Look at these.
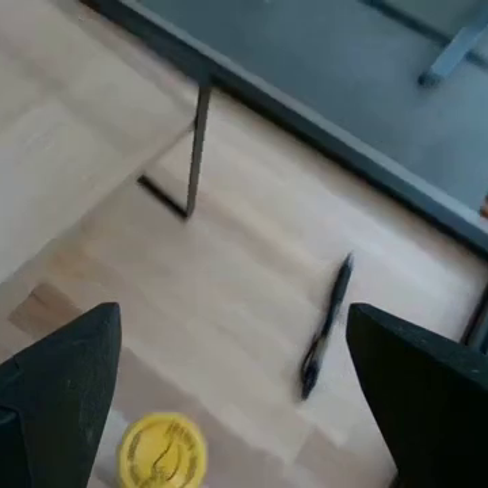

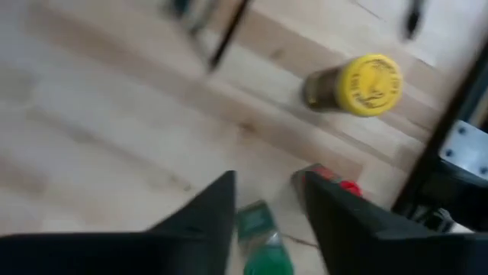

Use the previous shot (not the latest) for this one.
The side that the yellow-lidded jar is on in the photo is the left.
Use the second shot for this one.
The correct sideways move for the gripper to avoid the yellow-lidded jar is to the left.
